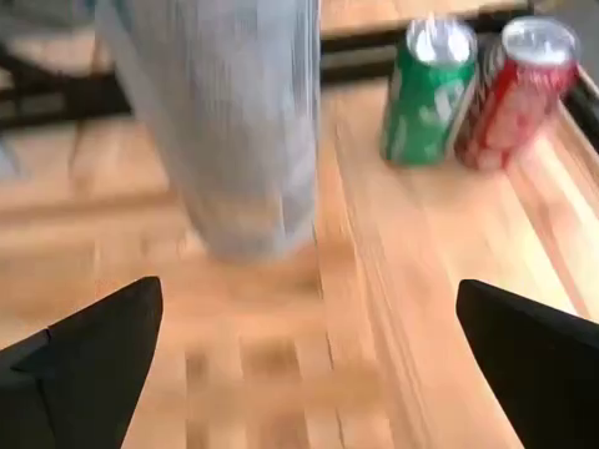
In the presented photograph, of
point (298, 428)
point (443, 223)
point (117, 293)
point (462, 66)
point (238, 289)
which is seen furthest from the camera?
point (443, 223)

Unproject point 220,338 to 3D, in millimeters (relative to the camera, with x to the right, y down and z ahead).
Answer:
(-31, 45, 158)

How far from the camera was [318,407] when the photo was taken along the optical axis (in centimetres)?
14.5

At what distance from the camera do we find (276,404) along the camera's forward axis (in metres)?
0.145

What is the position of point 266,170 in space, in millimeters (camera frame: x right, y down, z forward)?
(-10, -16, 123)

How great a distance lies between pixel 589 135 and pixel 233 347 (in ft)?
1.435

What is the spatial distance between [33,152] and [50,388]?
1.544 ft

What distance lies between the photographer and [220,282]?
170 mm

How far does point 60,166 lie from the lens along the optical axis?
0.425m

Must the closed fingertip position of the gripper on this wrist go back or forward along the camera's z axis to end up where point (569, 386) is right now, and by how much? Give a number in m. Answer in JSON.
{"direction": "back", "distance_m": 0.036}

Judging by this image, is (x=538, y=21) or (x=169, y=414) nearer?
(x=169, y=414)

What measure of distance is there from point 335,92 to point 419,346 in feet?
0.972

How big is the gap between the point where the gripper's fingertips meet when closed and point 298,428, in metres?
0.062

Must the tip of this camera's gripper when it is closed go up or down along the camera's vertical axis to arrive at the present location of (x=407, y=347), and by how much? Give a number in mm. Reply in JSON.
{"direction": "down", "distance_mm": 78}

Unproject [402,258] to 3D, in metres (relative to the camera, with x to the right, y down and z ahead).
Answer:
(0.090, 0.030, 0.359)

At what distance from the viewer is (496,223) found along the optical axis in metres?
0.374

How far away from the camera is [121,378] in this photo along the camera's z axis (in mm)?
81

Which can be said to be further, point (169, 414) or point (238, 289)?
point (238, 289)

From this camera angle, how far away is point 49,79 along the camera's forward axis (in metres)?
0.412

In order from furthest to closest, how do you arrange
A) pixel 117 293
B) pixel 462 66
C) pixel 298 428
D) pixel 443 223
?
1. pixel 443 223
2. pixel 462 66
3. pixel 298 428
4. pixel 117 293

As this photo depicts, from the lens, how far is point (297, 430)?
141 millimetres

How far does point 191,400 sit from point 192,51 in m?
0.120

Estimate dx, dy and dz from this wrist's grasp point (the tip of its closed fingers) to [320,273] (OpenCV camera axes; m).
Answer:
(0.003, 0.002, 0.061)

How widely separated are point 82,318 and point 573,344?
3.54 inches

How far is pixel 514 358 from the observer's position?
8.7 cm

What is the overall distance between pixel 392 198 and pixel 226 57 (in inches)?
12.64
